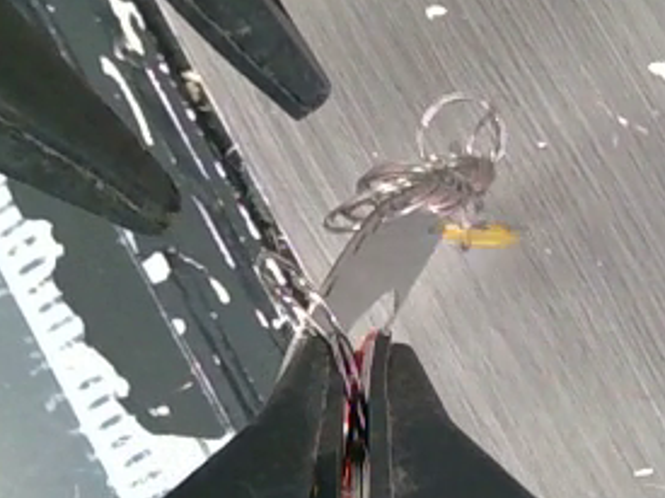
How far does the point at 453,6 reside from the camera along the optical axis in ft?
1.442

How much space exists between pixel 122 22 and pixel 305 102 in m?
0.366

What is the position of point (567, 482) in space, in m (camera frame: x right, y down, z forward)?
(0.109, 0.108, 0.438)

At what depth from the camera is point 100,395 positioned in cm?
47.8

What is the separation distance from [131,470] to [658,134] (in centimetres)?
30.0

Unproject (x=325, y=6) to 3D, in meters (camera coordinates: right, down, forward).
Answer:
(-0.003, -0.115, 0.451)

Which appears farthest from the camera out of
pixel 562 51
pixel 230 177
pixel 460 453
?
pixel 230 177

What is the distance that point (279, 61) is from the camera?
12.2 cm

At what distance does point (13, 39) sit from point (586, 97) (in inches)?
13.64

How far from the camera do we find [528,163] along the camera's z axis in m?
0.436

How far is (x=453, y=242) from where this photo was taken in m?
0.442

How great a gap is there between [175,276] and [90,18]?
13.5 cm

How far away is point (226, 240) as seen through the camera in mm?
464

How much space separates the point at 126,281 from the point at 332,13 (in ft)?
0.540

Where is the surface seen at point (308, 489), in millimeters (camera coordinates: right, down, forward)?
(-2, 21, 85)

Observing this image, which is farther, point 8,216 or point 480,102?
point 8,216

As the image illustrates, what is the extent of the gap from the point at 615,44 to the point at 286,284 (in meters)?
0.189

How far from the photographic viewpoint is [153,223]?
13.3 cm

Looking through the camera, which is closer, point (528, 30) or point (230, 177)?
point (528, 30)

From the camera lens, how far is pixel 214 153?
18.25 inches

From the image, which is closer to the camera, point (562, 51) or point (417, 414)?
point (417, 414)

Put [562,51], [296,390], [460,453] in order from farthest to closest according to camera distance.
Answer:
[562,51]
[296,390]
[460,453]

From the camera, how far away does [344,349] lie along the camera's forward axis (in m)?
0.134
